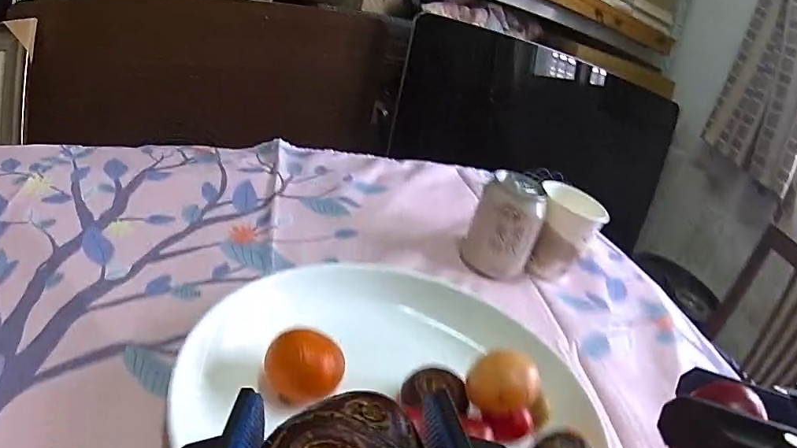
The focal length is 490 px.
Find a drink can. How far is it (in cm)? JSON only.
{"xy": [508, 217], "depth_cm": 41.1}
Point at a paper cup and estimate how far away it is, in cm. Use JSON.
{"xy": [574, 217], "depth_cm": 41.1}
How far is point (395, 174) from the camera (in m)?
0.579
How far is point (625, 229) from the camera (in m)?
1.396
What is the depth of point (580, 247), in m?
0.432
